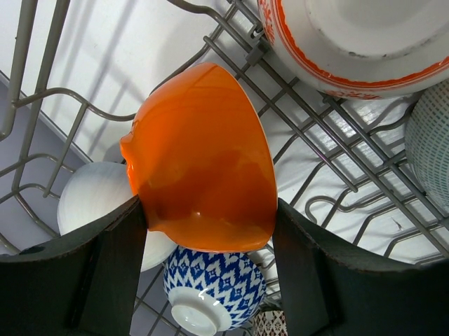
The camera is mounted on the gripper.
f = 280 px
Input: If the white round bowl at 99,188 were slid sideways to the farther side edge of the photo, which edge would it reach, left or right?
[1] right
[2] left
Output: 1
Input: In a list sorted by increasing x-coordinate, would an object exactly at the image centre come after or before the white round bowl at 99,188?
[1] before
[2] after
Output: 2
